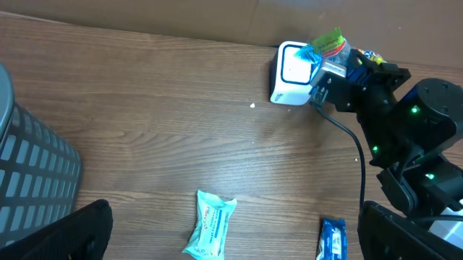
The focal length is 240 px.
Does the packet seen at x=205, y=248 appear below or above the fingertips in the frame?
The packet seen at x=205, y=248 appears below the fingertips in the frame.
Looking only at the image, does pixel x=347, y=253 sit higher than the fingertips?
No.
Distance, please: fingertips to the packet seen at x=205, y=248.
Distance from the fingertips to the packet seen at x=205, y=248: 37.0 centimetres.
